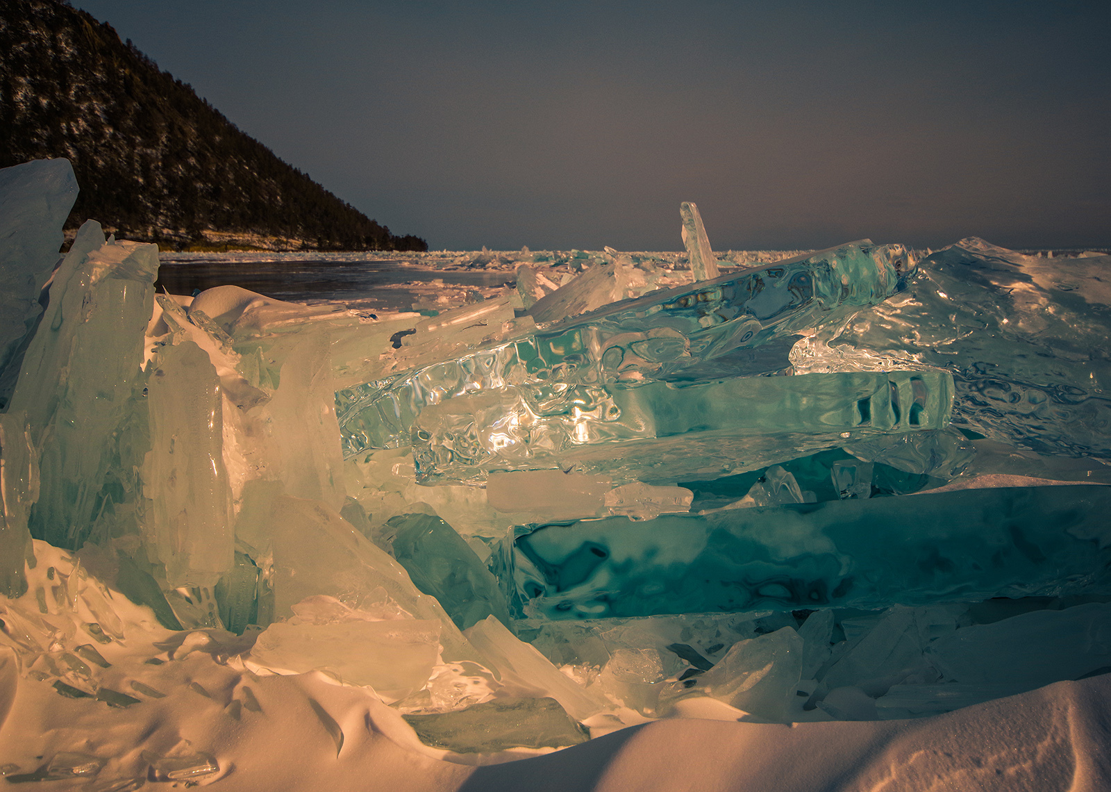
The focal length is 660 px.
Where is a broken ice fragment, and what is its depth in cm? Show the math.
Location: (342, 568)
Edges: (271, 529), (475, 658)
Apparent size = sqrt((475 - 271)^2 + (658 - 529)^2) = 241 px
Actual size ≈ 52.6 cm
Distance from the camera = focal length * actual size / apparent size = 660 * 52.6 / 241 = 144.0 cm
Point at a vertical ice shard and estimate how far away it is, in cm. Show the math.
Location: (85, 379)
Edges: (58, 544), (98, 226)
Apparent size = sqrt((98 - 58)^2 + (544 - 226)^2) = 321 px
Actual size ≈ 74.3 cm
Distance from the camera = focal length * actual size / apparent size = 660 * 74.3 / 321 = 152.8 cm
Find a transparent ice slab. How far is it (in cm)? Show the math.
Location: (635, 338)
Edges: (341, 418), (910, 267)
Apparent size = sqrt((910 - 341)^2 + (418 - 267)^2) = 589 px
Actual size ≈ 164.9 cm
Distance from the camera = focal length * actual size / apparent size = 660 * 164.9 / 589 = 184.8 cm
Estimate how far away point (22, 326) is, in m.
1.593
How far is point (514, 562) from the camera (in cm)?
159.2
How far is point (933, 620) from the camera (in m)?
1.596
